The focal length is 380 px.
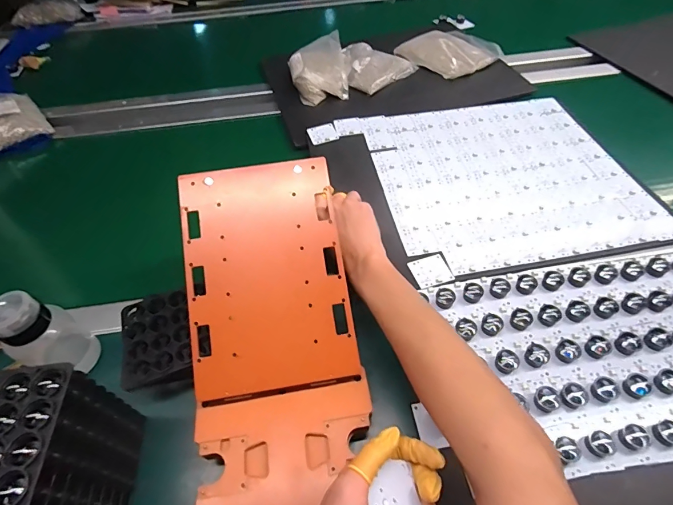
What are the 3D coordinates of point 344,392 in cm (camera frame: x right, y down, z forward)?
(0.8, 13.9, 38.0)

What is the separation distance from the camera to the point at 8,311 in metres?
0.362

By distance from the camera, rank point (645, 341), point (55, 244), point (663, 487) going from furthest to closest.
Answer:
point (55, 244)
point (645, 341)
point (663, 487)

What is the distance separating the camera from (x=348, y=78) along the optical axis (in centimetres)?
76.0

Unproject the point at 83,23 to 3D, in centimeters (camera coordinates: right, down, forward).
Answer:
(-70.5, -63.8, 106.7)

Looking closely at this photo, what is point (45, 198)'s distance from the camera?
0.756 m

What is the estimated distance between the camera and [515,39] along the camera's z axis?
111.6 cm

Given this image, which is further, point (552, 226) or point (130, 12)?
point (130, 12)

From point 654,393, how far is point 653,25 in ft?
3.016

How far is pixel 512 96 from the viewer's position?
73.0 centimetres

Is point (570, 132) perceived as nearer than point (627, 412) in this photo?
No

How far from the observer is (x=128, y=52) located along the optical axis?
104.6 cm

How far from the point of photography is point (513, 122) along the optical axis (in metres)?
0.684

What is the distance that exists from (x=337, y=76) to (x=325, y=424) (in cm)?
63.9

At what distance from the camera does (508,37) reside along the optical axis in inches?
44.01

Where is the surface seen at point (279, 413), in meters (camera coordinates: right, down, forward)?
(-0.056, 0.157, 0.373)

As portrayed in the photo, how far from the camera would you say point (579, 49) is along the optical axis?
83.7 centimetres

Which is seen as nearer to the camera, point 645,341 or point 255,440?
point 255,440

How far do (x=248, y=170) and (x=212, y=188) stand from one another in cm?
4.3

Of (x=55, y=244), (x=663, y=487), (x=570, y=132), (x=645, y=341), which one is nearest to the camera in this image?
(x=663, y=487)

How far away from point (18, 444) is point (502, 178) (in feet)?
2.091

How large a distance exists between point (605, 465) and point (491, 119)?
1.802ft

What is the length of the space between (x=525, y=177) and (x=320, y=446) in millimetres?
495
